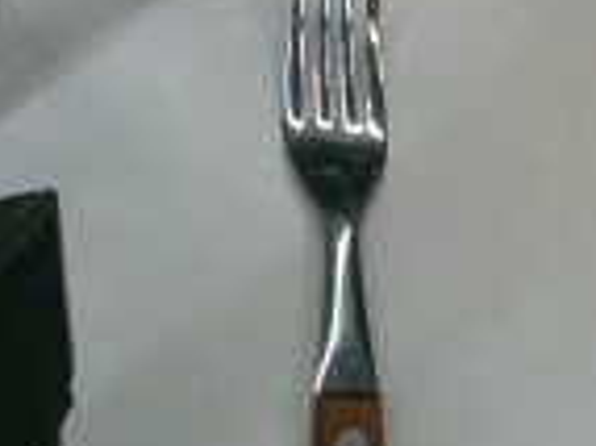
What is the distance between the camera and point (x=356, y=206)? Answer in a sentence.
The distance from the camera to point (x=356, y=206) comes out to 202 mm.
Compute the depth of point (x=493, y=177) in camera coordinates. Answer in a sentence.
The camera is separated from point (x=493, y=177) by 210 mm.
What depth would a depth sensor at the camera report for point (x=468, y=181)? Answer in a sentence.
From the viewpoint of this photo, point (x=468, y=181) is 209 mm away.
